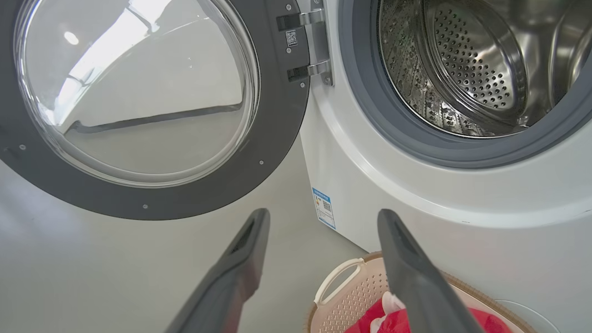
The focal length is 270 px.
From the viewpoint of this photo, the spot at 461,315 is 0.06 m away.
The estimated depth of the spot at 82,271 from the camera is 0.72 m.
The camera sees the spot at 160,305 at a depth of 0.59 m.
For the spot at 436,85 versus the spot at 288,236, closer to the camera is the spot at 436,85.
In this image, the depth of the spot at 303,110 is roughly 0.46 m.
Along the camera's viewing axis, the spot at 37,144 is 0.35 m out.
